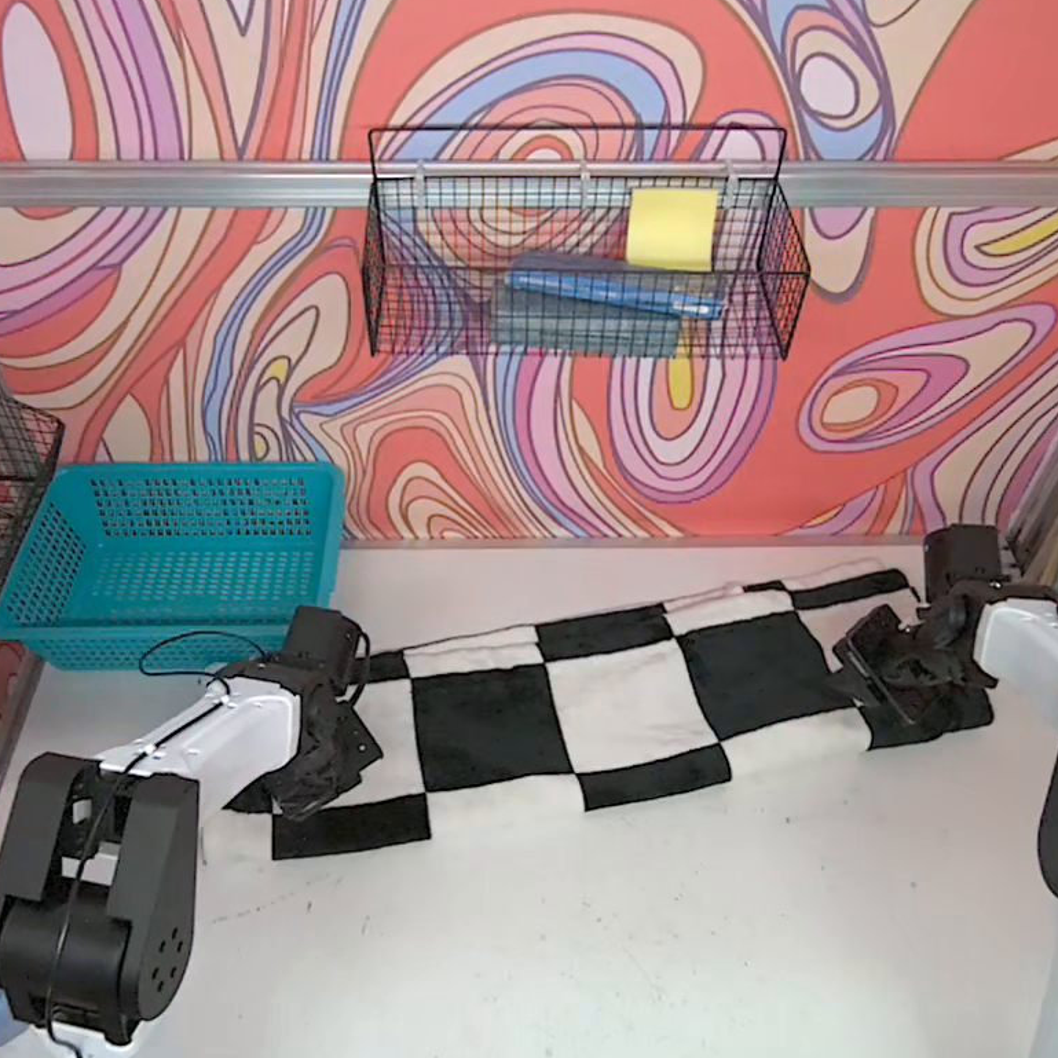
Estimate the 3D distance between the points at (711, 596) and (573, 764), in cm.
28.1
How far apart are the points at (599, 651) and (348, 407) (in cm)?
38.6
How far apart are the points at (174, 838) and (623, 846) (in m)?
0.56
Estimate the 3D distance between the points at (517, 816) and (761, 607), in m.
0.37
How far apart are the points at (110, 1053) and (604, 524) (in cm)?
86.9
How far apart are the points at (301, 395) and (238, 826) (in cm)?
46.6
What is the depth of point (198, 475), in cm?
117.5
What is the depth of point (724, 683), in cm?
107.9
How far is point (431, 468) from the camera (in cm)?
118.5
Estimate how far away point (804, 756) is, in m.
1.01
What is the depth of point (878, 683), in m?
0.94
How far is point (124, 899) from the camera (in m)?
0.51
